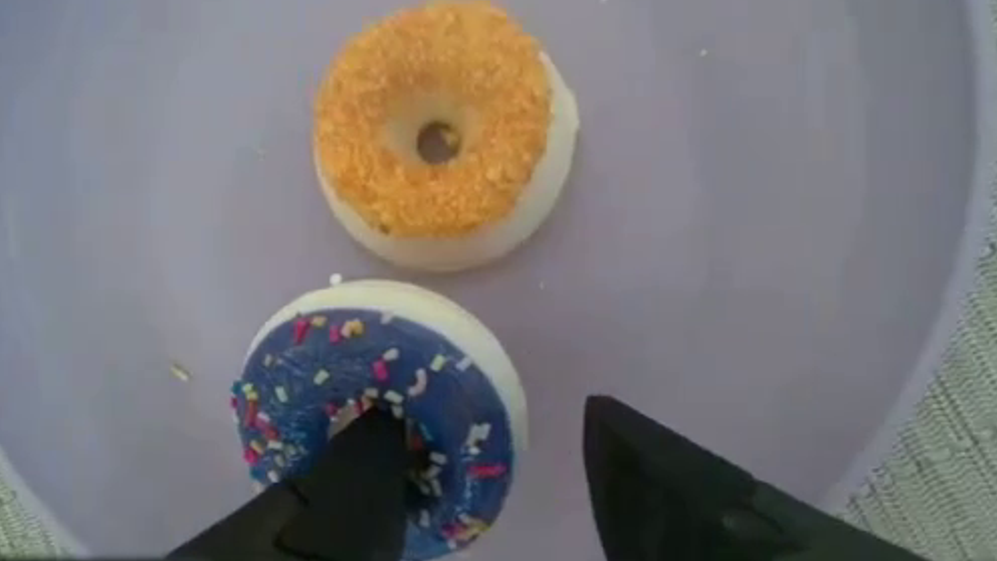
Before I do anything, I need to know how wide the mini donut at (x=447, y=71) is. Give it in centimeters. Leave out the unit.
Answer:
5
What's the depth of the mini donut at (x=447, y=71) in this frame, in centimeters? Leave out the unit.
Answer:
12
